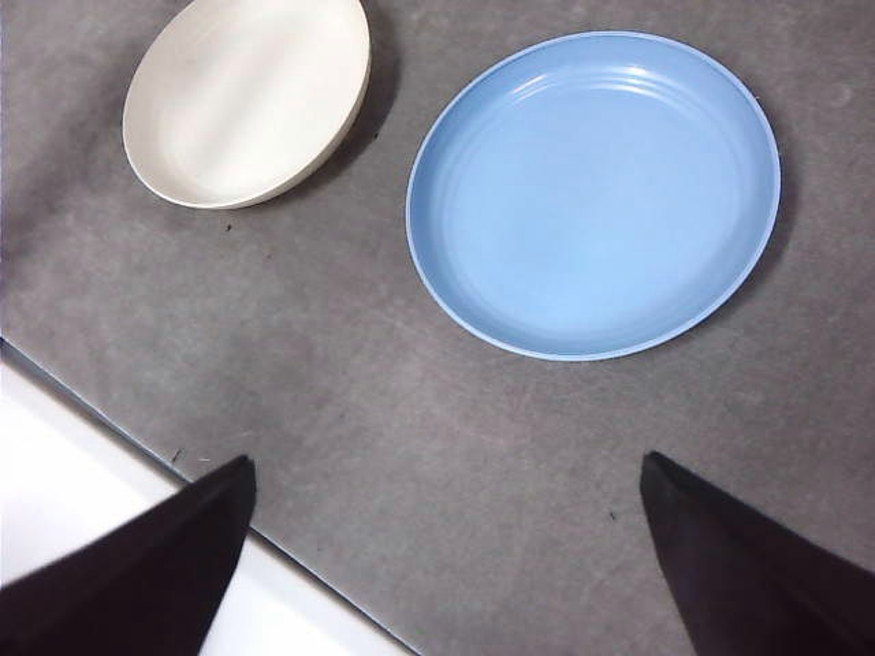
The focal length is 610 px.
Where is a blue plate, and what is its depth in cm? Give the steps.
Pixel: (595, 192)
Edge pixels: (406, 196), (779, 196)
Apparent size = 779 - 406 = 373 px
Physical size ~ 19.9 cm
Depth = focal length * physical size / apparent size = 610 * 19.9 / 373 = 32.5 cm
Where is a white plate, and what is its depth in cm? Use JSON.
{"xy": [248, 96], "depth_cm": 45.7}
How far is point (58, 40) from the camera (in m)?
0.556
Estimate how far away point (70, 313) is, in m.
0.452
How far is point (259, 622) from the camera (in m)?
0.342
